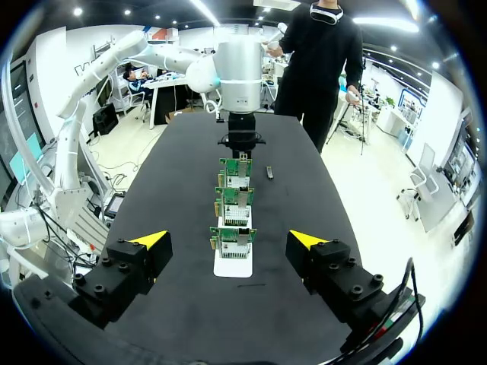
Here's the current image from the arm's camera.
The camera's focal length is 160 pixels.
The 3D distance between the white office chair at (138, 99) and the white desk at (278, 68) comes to 166 inches.
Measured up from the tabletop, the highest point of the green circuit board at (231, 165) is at 6 inches.
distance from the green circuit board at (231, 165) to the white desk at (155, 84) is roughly 88 inches
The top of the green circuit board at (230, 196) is 6 inches above the tabletop.
